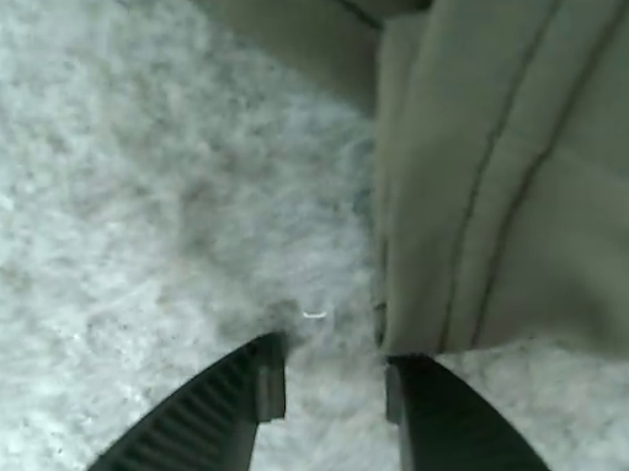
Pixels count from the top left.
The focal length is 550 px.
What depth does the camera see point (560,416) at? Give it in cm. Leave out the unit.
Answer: 13.4
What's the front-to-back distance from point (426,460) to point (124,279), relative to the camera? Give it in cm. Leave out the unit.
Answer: 2.4
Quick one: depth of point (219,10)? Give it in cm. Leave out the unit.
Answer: 8.6
